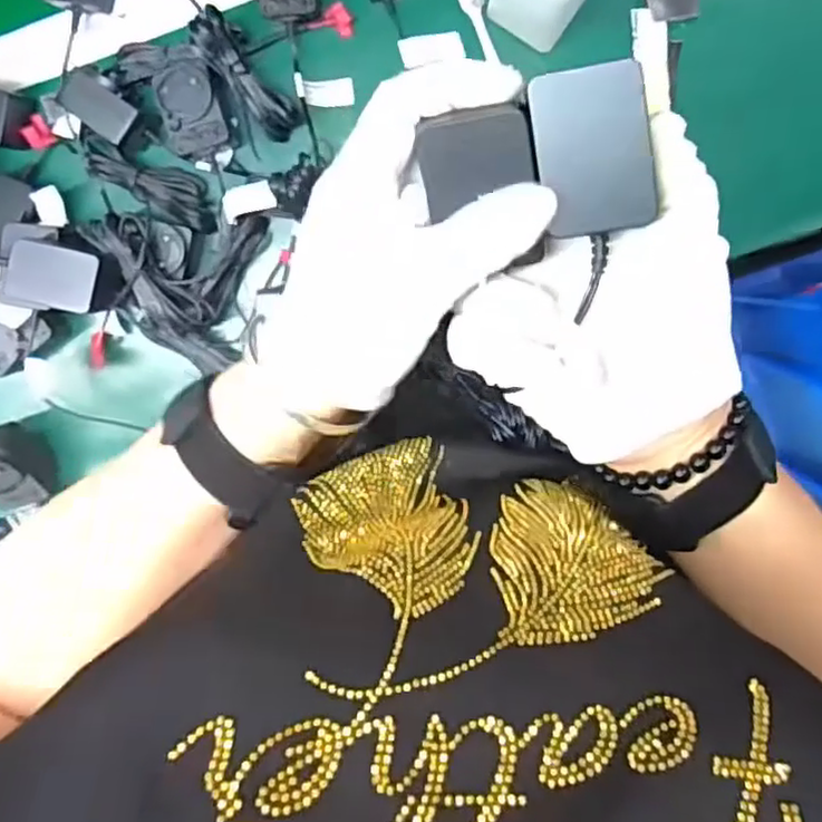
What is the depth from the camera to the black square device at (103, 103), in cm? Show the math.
Edge pixels: (65, 78), (130, 131)
True size across the line of sight ≈ 5.9 cm
Size in pixels = √((130 - 65)² + (131 - 78)²) = 84 px
Focal length ≈ 730 px
Depth = focal length · true size / size in pixels = 730 · 5.9 / 84 = 51.3 cm
